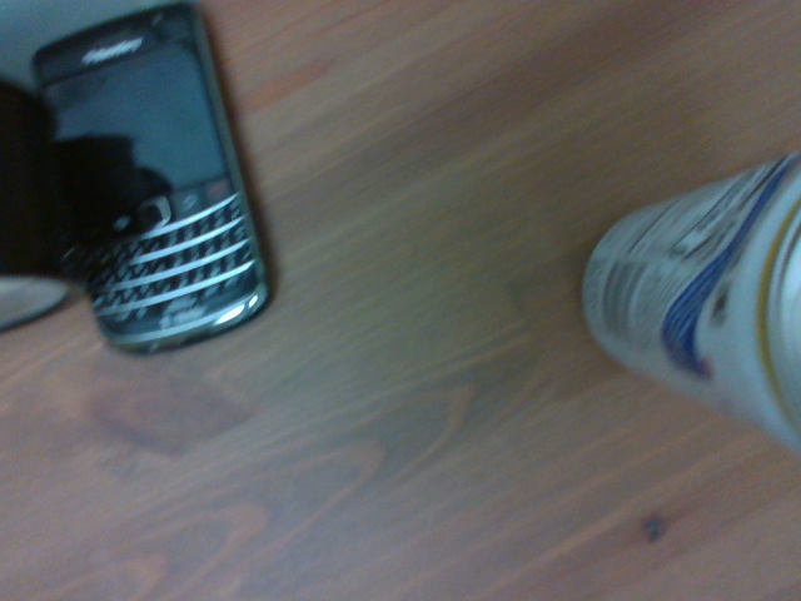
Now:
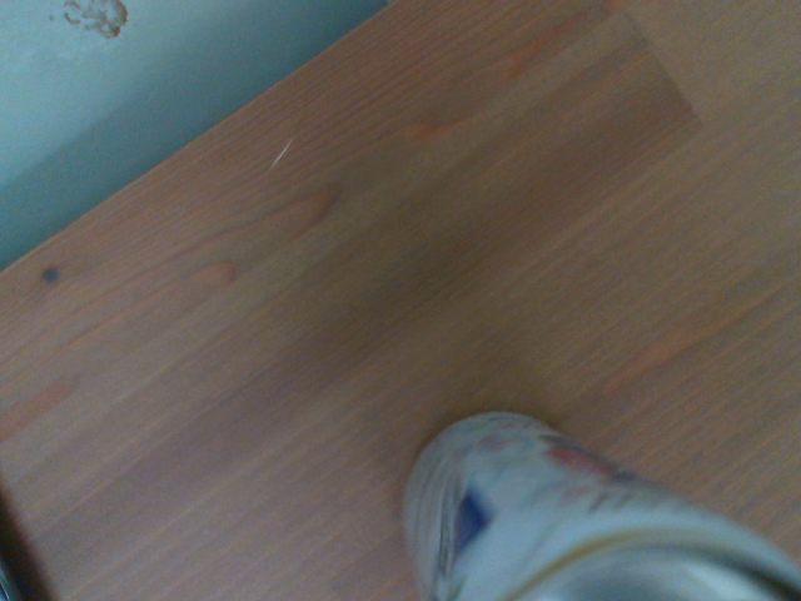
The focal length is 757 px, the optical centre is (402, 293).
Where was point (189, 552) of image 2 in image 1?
[377, 246]
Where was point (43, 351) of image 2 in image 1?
[274, 53]
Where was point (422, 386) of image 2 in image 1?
[602, 129]
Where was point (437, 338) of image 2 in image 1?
[622, 87]
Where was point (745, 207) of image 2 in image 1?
out of view
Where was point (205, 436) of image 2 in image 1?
[403, 148]
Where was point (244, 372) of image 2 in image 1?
[444, 96]
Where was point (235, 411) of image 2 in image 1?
[432, 129]
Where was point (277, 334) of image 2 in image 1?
[477, 66]
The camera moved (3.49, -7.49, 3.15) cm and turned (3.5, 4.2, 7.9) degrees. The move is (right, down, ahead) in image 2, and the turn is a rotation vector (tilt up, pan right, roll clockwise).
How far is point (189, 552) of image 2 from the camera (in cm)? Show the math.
Match in image 1: (377, 246)
Lens distortion: small
Without the rotation = (377, 246) rotated by (-3.5, -4.2, -7.9) degrees = (318, 300)
Parallax in y = 300 - 552 = -252 px
Pixels from centre = 300 - 293 = 7 px
Depth = (focal length * move down - pixels from centre * move ahead) / parallax = (757 * (-7.49) - 7 * 3.15) / (-252) = (-5669.93 - 22.05) / (-252) = -5691.98 / (-252) = 22.6 cm
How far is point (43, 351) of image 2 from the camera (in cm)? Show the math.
Match in image 1: (274, 53)
Lens distortion: small
Without the rotation = (274, 53) rotated by (-3.5, -4.2, -7.9) degrees = (190, 123)
Parallax in y = 123 - 351 = -228 px
Pixels from centre = 123 - 293 = -170 px
Depth = (focal length * move down - pixels from centre * move ahead) / parallax = (757 * (-7.49) - (-170) * 3.15) / (-228) = (-5669.93 - (-535.5)) / (-228) = -5134.43 / (-228) = 22.5 cm
